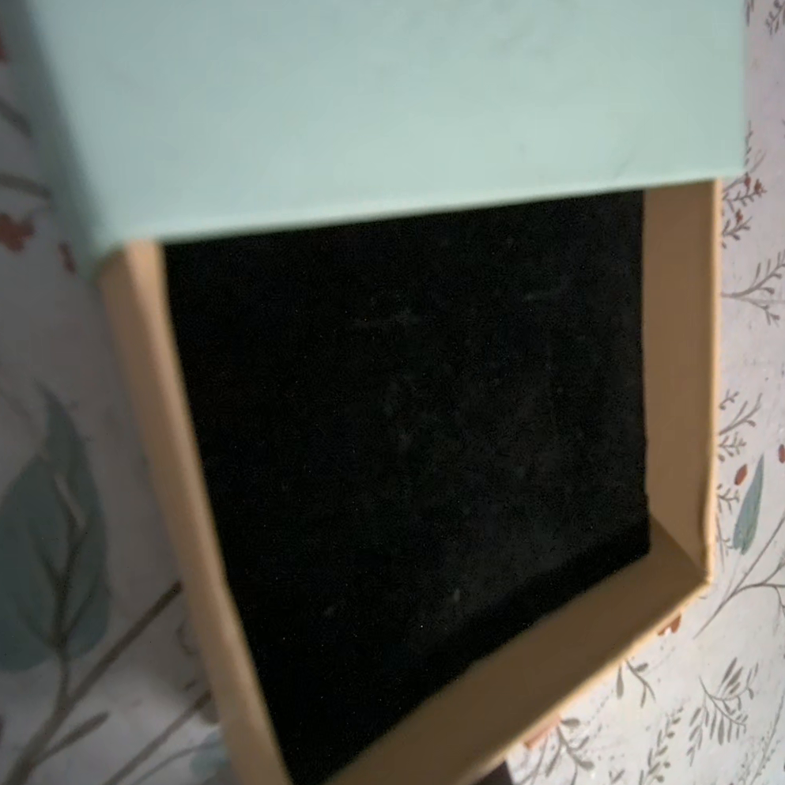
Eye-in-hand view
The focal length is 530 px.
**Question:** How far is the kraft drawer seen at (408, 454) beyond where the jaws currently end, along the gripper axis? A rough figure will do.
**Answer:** 1 cm.

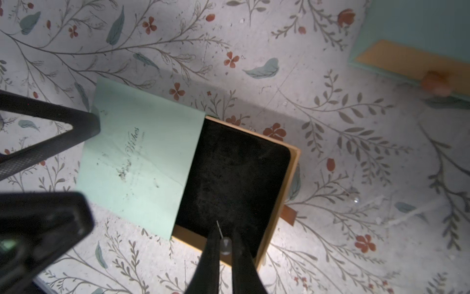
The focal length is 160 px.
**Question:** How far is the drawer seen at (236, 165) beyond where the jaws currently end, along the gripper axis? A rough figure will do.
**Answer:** 4 cm.

